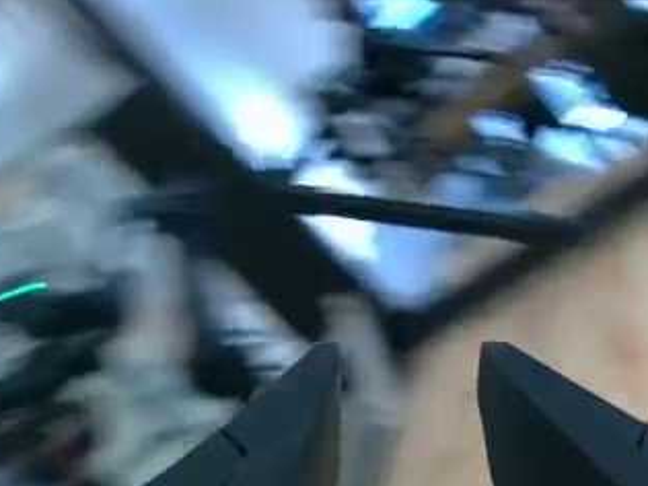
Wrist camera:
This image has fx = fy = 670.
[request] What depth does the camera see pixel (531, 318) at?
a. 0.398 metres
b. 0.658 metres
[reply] b. 0.658 metres
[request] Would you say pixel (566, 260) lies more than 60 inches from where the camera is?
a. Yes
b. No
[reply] b. No
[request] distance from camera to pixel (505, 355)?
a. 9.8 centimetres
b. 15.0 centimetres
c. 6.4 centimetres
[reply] a. 9.8 centimetres
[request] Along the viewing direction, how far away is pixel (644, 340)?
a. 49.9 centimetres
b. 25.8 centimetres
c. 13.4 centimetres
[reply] a. 49.9 centimetres
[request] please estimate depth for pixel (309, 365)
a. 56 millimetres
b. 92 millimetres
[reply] b. 92 millimetres
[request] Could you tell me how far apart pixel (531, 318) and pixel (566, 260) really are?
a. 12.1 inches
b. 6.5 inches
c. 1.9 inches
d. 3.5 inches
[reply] d. 3.5 inches
